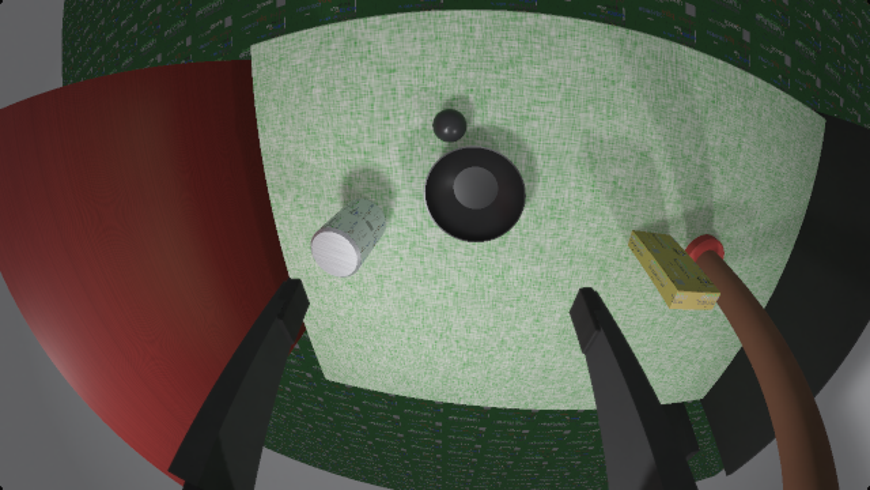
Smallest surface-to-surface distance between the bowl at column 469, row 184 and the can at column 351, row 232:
77 mm
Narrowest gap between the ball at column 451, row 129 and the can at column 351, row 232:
141 mm
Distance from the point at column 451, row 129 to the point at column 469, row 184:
90 mm
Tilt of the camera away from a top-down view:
30°
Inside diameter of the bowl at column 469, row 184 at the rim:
127 mm
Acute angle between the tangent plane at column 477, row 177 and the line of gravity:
90°
